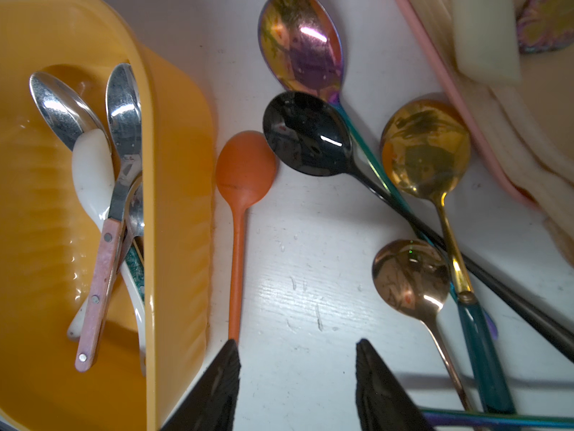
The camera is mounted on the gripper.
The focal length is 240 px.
Which one is more distant from the lens: pixel (443, 385) or pixel (295, 53)?
A. pixel (295, 53)
B. pixel (443, 385)
B
Identify whichever of pixel (53, 360) and pixel (362, 211) lies farther from the camera.
A. pixel (53, 360)
B. pixel (362, 211)
A
How far back from the lens is pixel (17, 110)?
A. 0.608 metres
B. 0.173 metres
C. 0.263 metres
D. 0.400 metres
B
How far from the camera would you say pixel (103, 219) is?
A. 0.180 metres
B. 0.116 metres
C. 0.279 metres
A
Taking depth into account, what's the distance between pixel (295, 53) and pixel (443, 385)?
A. 0.197 metres
B. 0.411 metres
A
Estimate the distance between the camera and pixel (325, 337).
A. 0.235 metres
B. 0.337 metres
C. 0.164 metres
C
